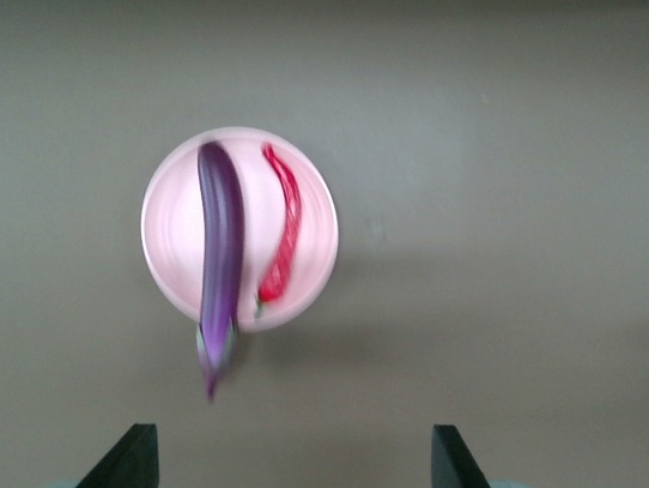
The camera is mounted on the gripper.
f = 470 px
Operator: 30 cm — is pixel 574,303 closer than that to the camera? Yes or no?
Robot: no
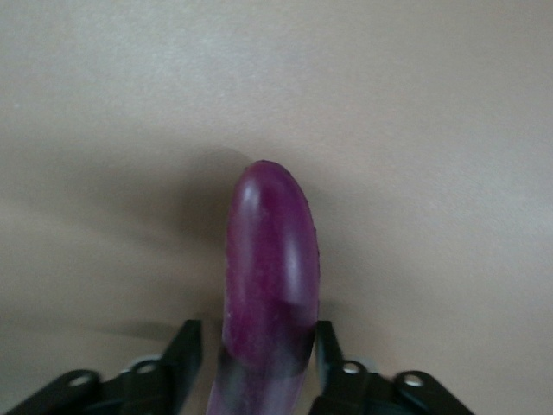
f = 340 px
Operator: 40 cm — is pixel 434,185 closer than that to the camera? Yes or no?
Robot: yes
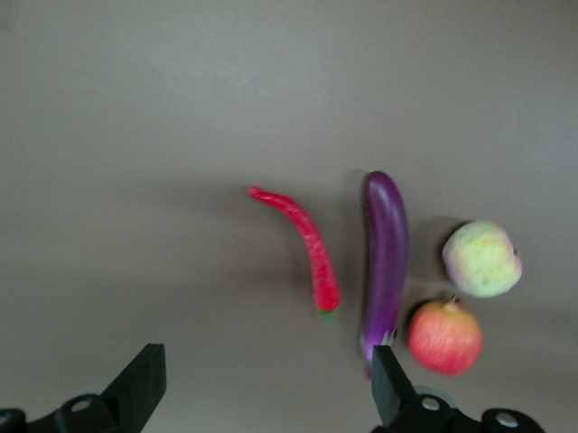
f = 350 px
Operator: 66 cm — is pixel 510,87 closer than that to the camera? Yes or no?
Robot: yes
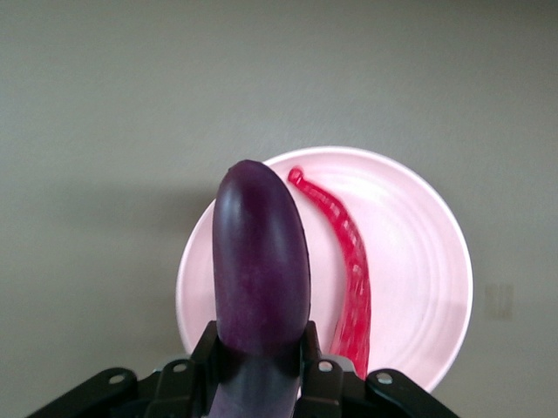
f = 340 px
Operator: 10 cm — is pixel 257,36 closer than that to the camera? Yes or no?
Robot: no
